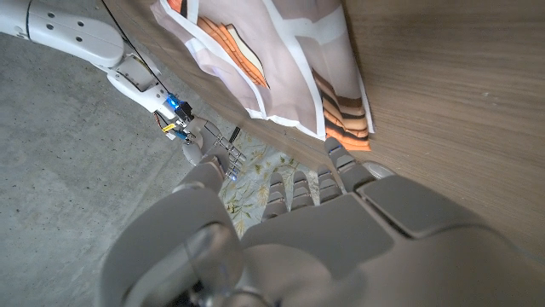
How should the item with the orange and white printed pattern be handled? It should be grasped gently by an edge and lifted slowly so that it does not crease or tear.
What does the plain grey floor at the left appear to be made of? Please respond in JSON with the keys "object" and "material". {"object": "floor", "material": "concrete"}
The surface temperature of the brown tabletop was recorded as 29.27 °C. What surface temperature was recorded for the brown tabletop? The recorded surface temperature of the brown tabletop was 29.27 °C.
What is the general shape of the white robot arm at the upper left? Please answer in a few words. Long, rounded and jointed
Tell me the distance from the camera to the spot at pixel x=272, y=49. Spell it out. twenty-three centimetres
